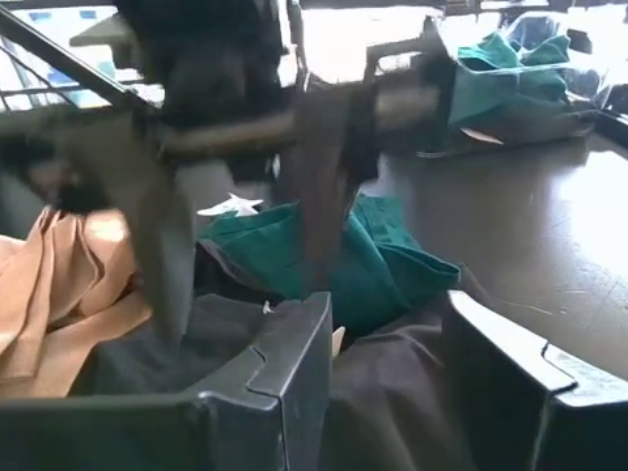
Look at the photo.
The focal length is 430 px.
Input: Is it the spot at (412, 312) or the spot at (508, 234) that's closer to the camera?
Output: the spot at (412, 312)
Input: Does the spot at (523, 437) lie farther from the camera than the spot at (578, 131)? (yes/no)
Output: no
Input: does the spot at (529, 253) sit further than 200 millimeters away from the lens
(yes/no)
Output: yes
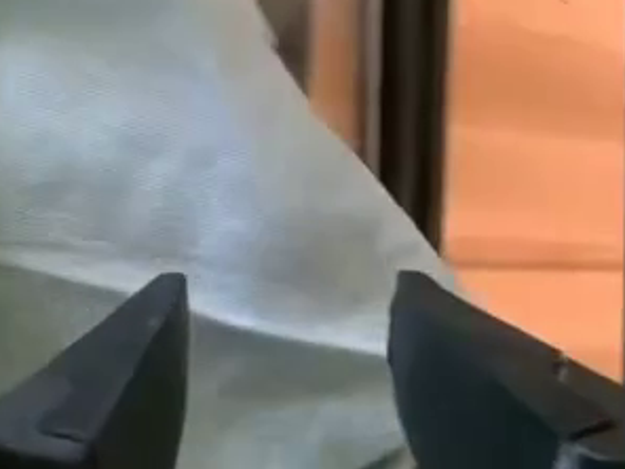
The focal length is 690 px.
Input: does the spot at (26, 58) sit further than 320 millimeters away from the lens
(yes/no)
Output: no
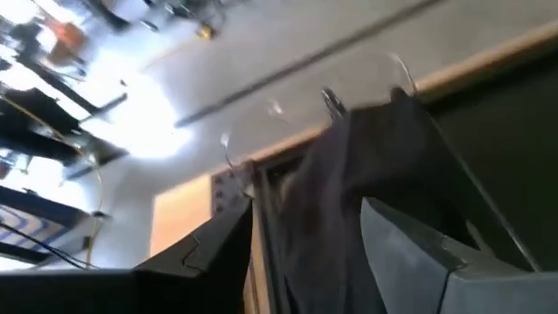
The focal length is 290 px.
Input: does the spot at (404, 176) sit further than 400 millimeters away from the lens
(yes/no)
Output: no
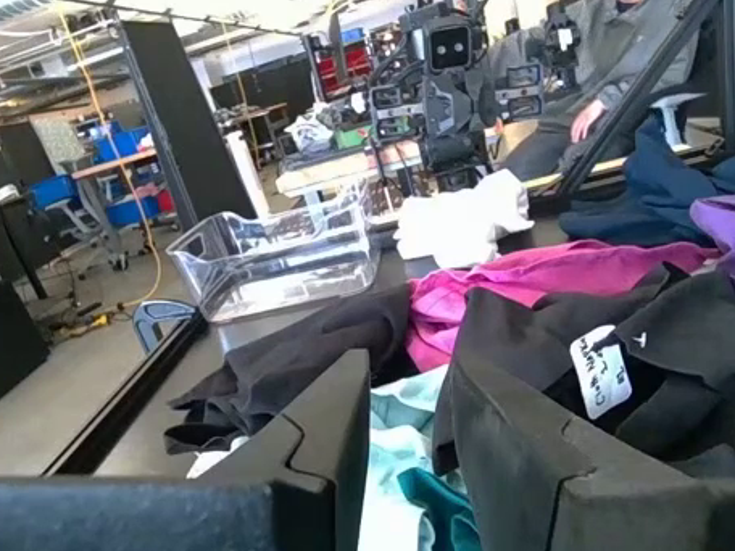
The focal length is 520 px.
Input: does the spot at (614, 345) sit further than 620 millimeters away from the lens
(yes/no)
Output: no
